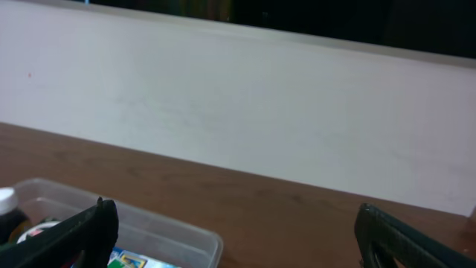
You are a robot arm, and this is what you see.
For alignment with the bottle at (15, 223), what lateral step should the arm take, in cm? 28.7 cm to the left.
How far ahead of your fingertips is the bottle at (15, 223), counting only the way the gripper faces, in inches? About 6.3 in.
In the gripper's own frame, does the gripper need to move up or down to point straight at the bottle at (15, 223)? Down.
